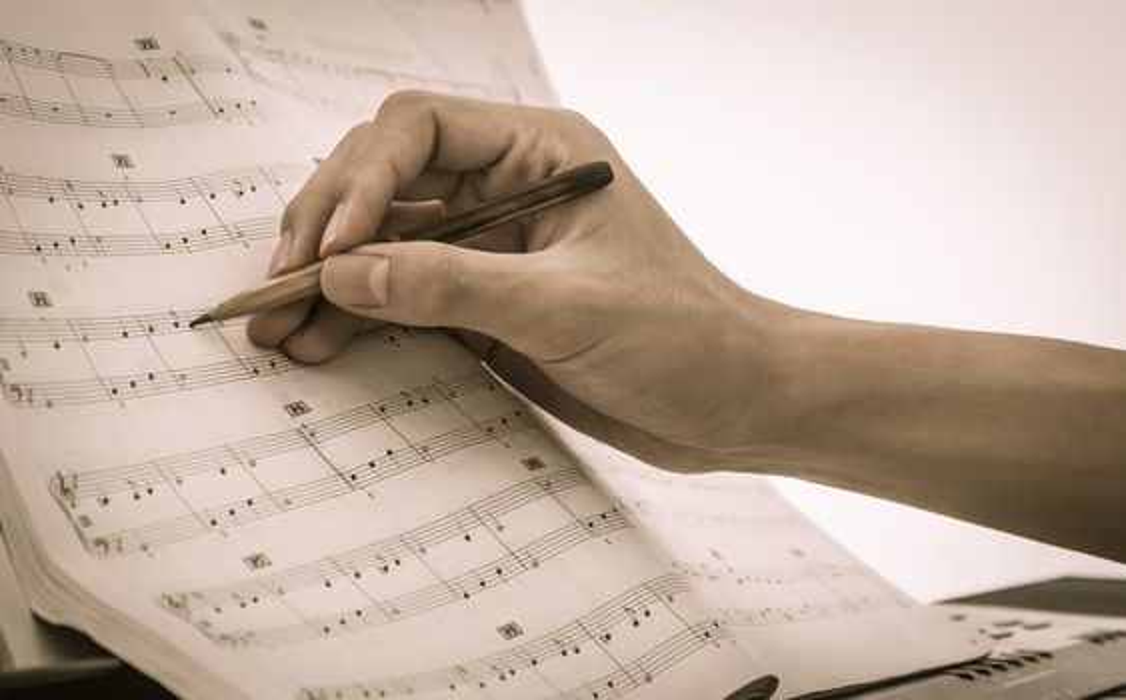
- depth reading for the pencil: 57.6 cm
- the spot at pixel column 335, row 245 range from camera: 56.5 cm
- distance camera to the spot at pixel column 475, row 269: 55.6 cm
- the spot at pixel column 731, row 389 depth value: 60.8 cm
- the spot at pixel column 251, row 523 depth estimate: 52.4 cm
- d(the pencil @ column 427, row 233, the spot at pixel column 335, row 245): 2.8 cm
